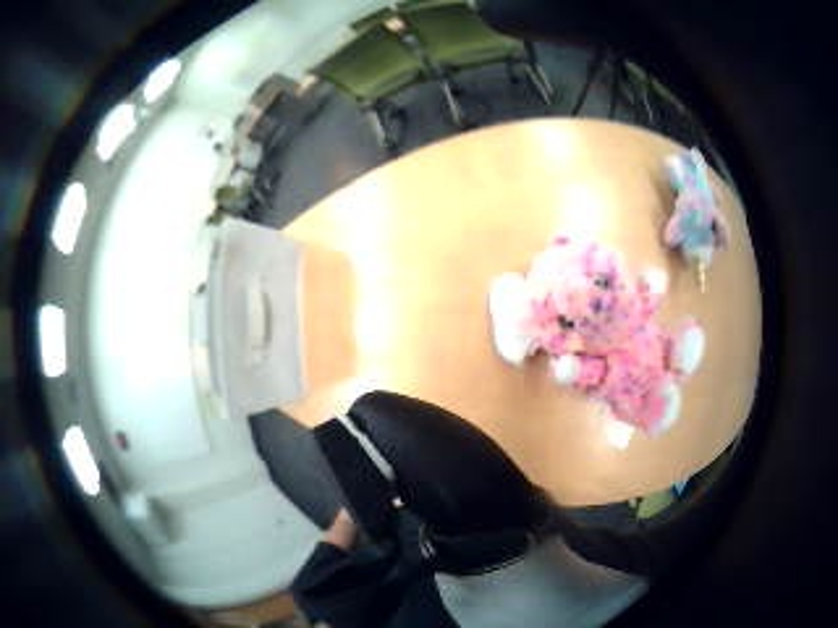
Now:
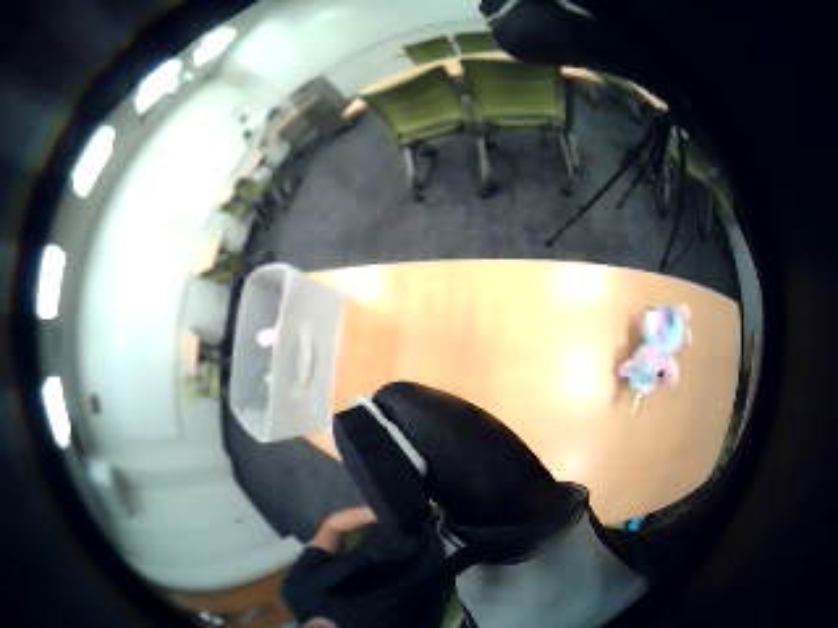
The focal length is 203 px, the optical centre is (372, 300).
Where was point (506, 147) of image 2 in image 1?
[475, 91]
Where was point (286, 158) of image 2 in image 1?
[261, 158]
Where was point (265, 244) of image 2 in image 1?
hidden
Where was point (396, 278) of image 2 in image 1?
[346, 203]
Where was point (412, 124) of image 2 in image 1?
[368, 83]
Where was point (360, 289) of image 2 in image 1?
[313, 230]
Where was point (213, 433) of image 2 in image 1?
[244, 439]
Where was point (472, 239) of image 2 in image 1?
hidden
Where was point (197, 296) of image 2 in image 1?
[203, 310]
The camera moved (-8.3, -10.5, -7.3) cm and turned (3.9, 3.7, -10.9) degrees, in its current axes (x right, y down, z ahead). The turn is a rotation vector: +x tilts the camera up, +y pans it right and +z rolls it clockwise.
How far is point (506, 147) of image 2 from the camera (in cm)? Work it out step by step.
Match in image 1: (475, 91)
Lens distortion: too large to triangulate
Estimated depth ≈ 101.8 cm
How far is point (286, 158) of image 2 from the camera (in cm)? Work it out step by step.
Match in image 1: (261, 158)
Lens distortion: too large to triangulate
Estimated depth ≈ 279.7 cm
